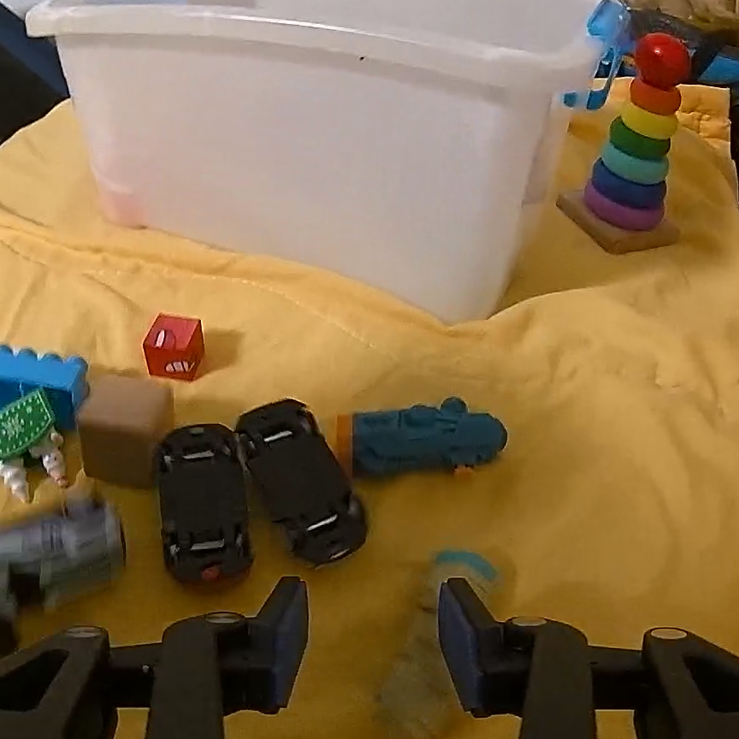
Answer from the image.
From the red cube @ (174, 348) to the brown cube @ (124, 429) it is 5 cm.
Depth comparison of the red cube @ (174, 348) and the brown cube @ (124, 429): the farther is the red cube.
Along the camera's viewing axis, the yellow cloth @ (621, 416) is 25 cm out.
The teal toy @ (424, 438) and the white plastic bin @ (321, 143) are 13 cm apart.
